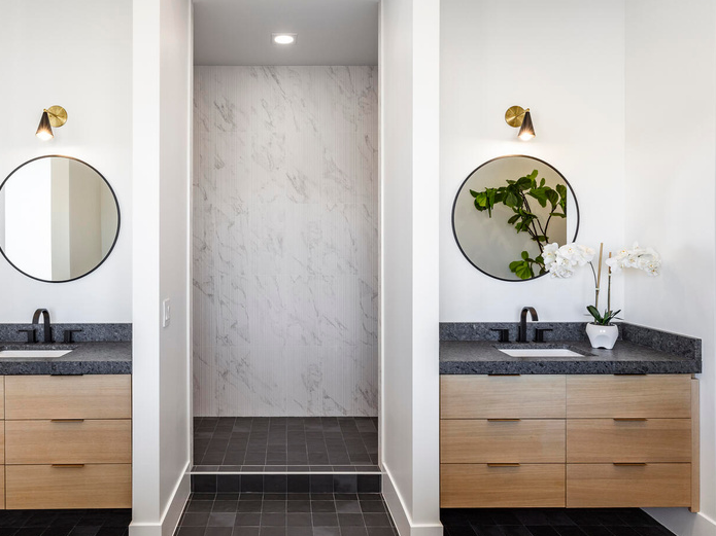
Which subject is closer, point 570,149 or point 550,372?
point 550,372

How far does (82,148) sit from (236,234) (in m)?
1.42

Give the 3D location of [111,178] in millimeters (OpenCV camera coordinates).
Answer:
(-1283, -467, 3062)

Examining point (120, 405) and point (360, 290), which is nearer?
point (120, 405)

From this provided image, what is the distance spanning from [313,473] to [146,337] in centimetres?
127

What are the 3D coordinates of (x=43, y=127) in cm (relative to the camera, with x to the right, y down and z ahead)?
(-156, -70, 289)

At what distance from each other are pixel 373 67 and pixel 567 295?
210 cm

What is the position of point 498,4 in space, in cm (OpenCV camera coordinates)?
(73, -139, 330)

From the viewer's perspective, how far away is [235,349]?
14.1ft

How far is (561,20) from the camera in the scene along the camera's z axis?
10.9 feet

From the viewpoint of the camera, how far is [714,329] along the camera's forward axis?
2.68 meters

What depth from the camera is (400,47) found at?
2854mm

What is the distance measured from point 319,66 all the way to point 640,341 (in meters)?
2.69

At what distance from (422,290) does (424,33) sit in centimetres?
107

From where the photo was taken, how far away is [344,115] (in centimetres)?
435

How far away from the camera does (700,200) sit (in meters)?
2.76

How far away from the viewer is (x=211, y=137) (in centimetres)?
426

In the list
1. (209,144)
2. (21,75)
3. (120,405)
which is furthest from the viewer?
(209,144)

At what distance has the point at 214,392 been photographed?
14.1 feet

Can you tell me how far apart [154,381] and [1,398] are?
651 millimetres

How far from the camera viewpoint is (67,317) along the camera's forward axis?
3044mm

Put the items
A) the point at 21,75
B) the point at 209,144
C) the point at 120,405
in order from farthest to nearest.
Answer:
the point at 209,144 > the point at 21,75 > the point at 120,405

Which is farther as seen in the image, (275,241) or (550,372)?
(275,241)
